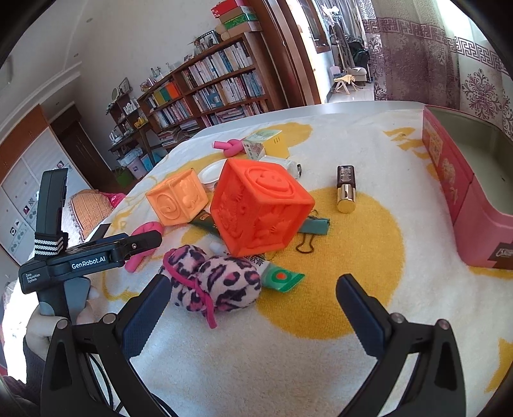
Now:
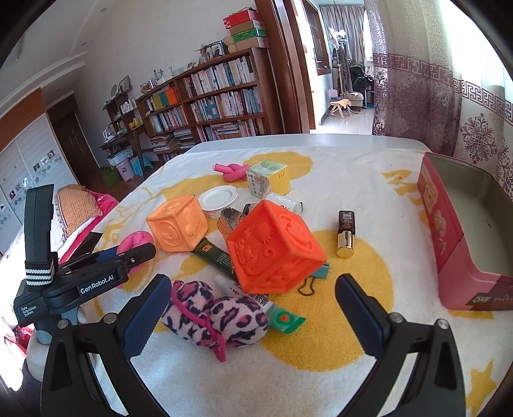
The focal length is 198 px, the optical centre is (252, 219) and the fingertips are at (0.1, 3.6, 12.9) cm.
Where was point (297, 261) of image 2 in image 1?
[277, 210]
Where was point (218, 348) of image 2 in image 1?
[207, 312]
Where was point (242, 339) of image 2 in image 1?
[232, 301]
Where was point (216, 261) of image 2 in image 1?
[213, 228]
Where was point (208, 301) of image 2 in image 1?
[198, 262]
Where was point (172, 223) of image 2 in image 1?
[169, 195]
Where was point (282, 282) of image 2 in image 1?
[274, 237]
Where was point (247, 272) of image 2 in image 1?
[232, 235]
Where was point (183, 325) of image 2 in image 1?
[173, 289]
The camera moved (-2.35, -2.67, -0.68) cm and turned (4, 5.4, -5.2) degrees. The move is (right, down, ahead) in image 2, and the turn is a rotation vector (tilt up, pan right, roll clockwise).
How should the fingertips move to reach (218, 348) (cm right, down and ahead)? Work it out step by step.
Match in image 1: (207, 312)
Lens distortion: noticeable, but triangulation still works here
Corrected for the turn = (207, 312) rotated by (-4, -5.4, 5.2) degrees = (175, 327)
Shift in x = 175 - 218 = -43 px
Pixels from centre = 175 - 252 = -77 px
Depth = (focal length * move right - pixels from centre * move ahead) / shift = (198 * (-2.35) - (-77) * (-0.68)) / (-43) = (-465.3 - 52.36) / (-43) = -517.66 / (-43) = 12.0 cm
Right of the camera: about -2.5 cm
Down from the camera: about 9.5 cm
Offset = (right, down, depth) - fingertips = (-2.5, 9.5, 12.0) - (0.1, 3.6, 12.9) = (-2.6, 5.9, -0.9) cm
Between the fingers? no
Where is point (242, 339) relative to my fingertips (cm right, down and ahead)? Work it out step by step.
Match in image 1: (232, 301)
Lens distortion: noticeable, but triangulation still works here
Corrected for the turn = (232, 301) rotated by (-4, -5.4, 5.2) degrees = (204, 316)
Shift in x = 204 - 242 = -38 px
Pixels from centre = 204 - 252 = -48 px
Depth = (focal length * move right - pixels from centre * move ahead) / shift = (198 * (-2.35) - (-48) * (-0.68)) / (-38) = (-465.3 - 32.64) / (-38) = -497.94 / (-38) = 13.1 cm
Right of the camera: about -0.8 cm
Down from the camera: about 9.3 cm
Offset = (right, down, depth) - fingertips = (-0.8, 9.3, 13.1) - (0.1, 3.6, 12.9) = (-0.9, 5.7, 0.2) cm
Between the fingers? no
